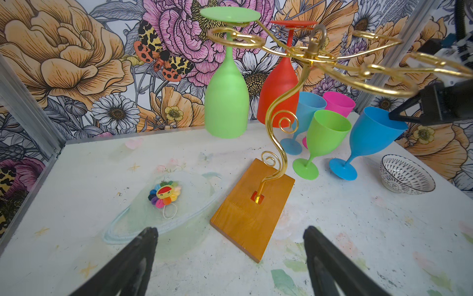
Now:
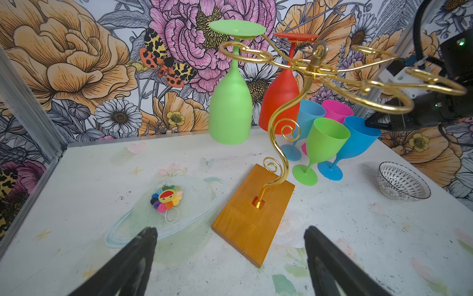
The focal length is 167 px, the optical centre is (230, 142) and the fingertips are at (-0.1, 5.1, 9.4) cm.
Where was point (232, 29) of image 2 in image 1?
[225, 15]
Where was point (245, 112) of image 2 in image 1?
[241, 104]
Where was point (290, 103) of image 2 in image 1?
[288, 94]
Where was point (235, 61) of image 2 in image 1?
[229, 50]
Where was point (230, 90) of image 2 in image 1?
[225, 81]
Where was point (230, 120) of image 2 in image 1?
[226, 113]
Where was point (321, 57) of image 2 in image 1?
[318, 42]
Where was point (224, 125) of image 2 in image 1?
[220, 118]
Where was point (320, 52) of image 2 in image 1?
[319, 38]
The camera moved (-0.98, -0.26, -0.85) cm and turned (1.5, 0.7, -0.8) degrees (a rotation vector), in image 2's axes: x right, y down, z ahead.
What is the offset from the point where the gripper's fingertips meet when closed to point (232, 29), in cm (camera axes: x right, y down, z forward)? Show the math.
Match in image 1: (225, 15)
Lens distortion: small
With the camera's turn undone = (225, 15) rotated by (-1.5, -0.7, 0.8) degrees = (225, 22)
Shift in x = 225 - 232 = -7 px, too small to triangulate
Depth ~ 21.5 cm
Right of the camera ~ 0.3 cm
Down from the camera ~ -13.7 cm
From the fingertips = (right, down, depth) - fingertips = (0.3, -13.7, 21.5) - (-0.1, 5.1, 9.4) = (0.4, -18.8, 12.1) cm
Between the fingers? no
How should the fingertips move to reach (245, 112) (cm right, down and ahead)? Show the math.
Match in image 1: (241, 104)
Lens distortion: small
With the camera's turn undone = (241, 104) rotated by (-1.5, -0.7, 0.8) degrees = (239, 109)
Shift in x = 239 - 245 = -6 px, too small to triangulate
Depth ~ 27.7 cm
Right of the camera ~ 2.4 cm
Down from the camera ~ -4.7 cm
From the fingertips = (right, down, depth) - fingertips = (2.4, -4.7, 27.7) - (-0.1, 5.1, 9.4) = (2.5, -9.8, 18.3) cm
Between the fingers? no
